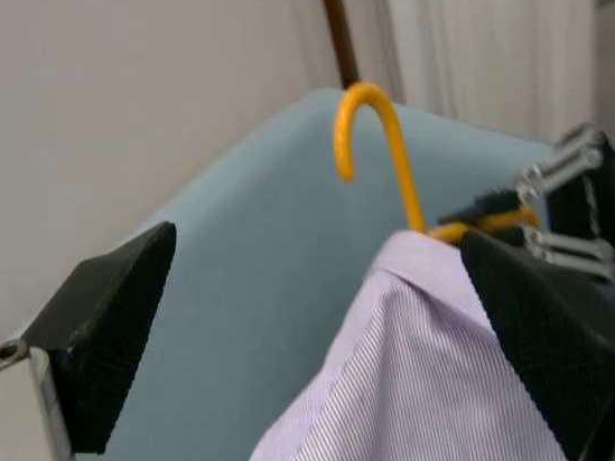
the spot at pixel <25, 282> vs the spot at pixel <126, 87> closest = The spot at pixel <25, 282>
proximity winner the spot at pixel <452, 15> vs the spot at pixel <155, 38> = The spot at pixel <155, 38>
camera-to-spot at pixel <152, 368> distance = 517 mm
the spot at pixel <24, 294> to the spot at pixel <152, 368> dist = 213 mm
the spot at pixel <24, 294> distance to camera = 519 mm
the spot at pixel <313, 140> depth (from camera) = 764 mm
